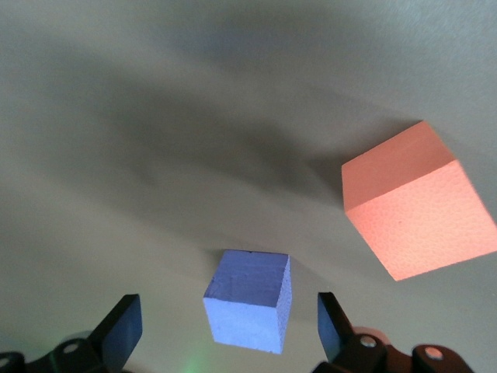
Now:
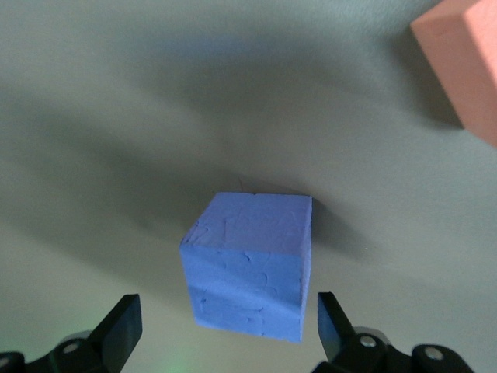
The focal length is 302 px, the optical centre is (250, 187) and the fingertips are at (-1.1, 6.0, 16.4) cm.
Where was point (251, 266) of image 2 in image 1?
[247, 312]
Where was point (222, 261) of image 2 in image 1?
[230, 308]
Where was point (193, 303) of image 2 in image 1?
[213, 330]
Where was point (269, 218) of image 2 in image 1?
[259, 275]
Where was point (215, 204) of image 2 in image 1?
[224, 262]
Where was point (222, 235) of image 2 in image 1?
[229, 289]
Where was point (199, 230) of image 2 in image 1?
[215, 285]
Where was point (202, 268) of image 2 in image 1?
[218, 311]
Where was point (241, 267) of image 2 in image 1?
[242, 312]
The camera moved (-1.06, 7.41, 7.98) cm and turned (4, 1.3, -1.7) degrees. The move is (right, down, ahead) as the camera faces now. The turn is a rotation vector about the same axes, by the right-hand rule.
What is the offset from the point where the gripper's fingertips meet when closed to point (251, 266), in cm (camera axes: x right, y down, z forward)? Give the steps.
Match in image 1: (247, 312)
Lens distortion: small
With the camera's turn undone = (247, 312) rotated by (-4, -1.3, 1.7) degrees = (236, 337)
Parallax in y = 337 − 266 = 71 px
Pixels from centre = 337 − 187 = 150 px
Depth = (focal length × move down − pixels from centre × move ahead) ÷ parallax = (302 × 7.41 − 150 × 7.98) ÷ 71 = (2237.82 − 1197) ÷ 71 = 1040.82 ÷ 71 = 14.7 cm
Right of the camera = (x − centre x) × depth ÷ focal length = (251 − 250) × 14.7 ÷ 302 = 0.0 cm
Down from the camera = (y − centre y) × depth ÷ focal length = (266 − 187) × 14.7 ÷ 302 = 3.8 cm
From the fingertips = (right, down, depth) − fingertips = (0.0, 3.8, 14.7) − (-1.1, 6.0, 16.4) = (1.1, -2.2, -1.7) cm
If I closed now, would that point be between the fingertips? no
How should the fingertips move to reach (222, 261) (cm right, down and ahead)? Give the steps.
Match in image 1: (230, 308)
Lens distortion: small
With the camera's turn undone = (230, 308) rotated by (-4, -1.3, 1.7) degrees = (218, 333)
Parallax in y = 333 − 261 = 72 px
Pixels from centre = 333 − 187 = 146 px
Depth = (focal length × move down − pixels from centre × move ahead) ÷ parallax = (302 × 7.41 − 146 × 7.98) ÷ 72 = (2237.82 − 1165.08) ÷ 72 = 1072.74 ÷ 72 = 14.9 cm
Right of the camera = (x − centre x) × depth ÷ focal length = (222 − 250) × 14.9 ÷ 302 = -1.4 cm
Down from the camera = (y − centre y) × depth ÷ focal length = (261 − 187) × 14.9 ÷ 302 = 3.7 cm
From the fingertips = (right, down, depth) − fingertips = (-1.4, 3.7, 14.9) − (-1.1, 6.0, 16.4) = (-0.3, -2.3, -1.5) cm
If I closed now, would that point be between the fingertips? no
